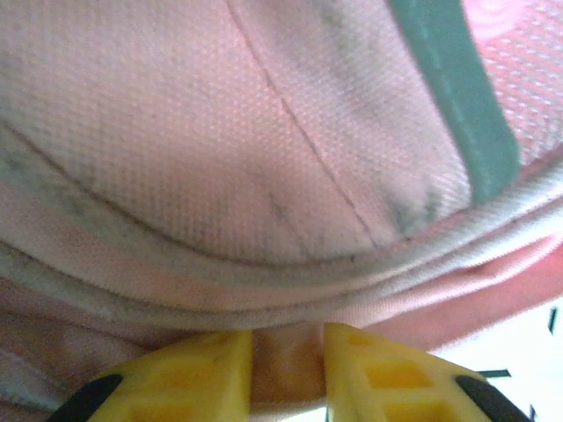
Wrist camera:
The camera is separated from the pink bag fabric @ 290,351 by 9 cm.
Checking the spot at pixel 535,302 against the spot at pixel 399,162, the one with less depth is the spot at pixel 399,162.
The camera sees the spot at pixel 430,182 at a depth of 8 cm.
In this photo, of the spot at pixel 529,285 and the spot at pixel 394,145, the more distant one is the spot at pixel 529,285.
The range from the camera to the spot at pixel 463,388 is 6 cm.
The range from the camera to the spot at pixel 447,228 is 8 cm.
